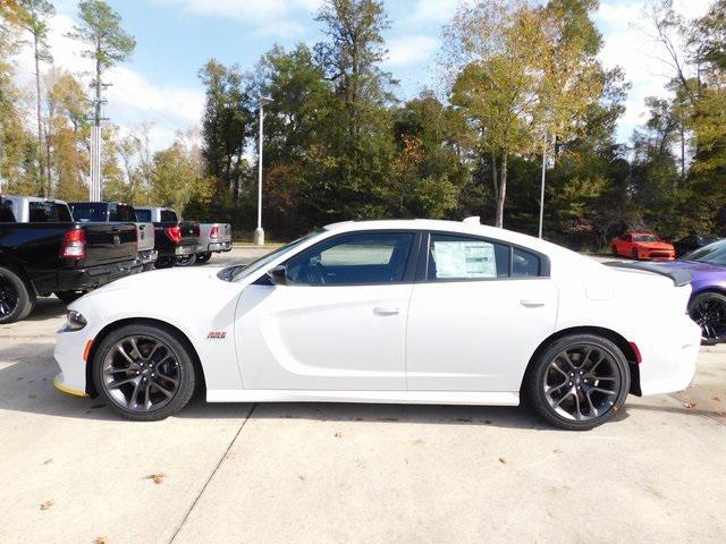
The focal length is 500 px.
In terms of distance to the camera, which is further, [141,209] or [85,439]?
[141,209]

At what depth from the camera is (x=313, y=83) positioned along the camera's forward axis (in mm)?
41219

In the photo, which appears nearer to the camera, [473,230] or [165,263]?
[473,230]

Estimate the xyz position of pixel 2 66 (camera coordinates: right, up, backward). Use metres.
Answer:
(-21.15, 12.09, -29.08)

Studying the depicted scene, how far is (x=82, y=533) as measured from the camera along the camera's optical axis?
2410 millimetres

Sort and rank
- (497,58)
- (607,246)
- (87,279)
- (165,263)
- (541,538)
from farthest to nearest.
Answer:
1. (607,246)
2. (497,58)
3. (165,263)
4. (87,279)
5. (541,538)

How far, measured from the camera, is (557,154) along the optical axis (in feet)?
109

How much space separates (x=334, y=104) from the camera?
39188mm

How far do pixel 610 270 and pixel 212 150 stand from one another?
44783 mm

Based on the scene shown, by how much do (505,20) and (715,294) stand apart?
16486 millimetres

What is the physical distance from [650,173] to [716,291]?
31719mm

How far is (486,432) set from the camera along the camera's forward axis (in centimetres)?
362

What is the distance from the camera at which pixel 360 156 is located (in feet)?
118

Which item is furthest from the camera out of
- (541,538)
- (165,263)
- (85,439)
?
(165,263)

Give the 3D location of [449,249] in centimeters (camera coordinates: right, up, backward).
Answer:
(66, 17, -374)

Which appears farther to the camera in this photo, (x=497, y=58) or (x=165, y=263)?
(x=497, y=58)

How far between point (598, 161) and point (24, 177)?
52182mm

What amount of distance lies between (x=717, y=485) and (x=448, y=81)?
776 inches

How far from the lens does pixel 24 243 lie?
6656mm

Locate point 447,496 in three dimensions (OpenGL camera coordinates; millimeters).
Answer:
(477, -1271, -2795)

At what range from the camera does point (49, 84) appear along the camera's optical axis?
49781 mm

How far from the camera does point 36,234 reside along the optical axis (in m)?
6.66

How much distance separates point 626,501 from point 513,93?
18072mm
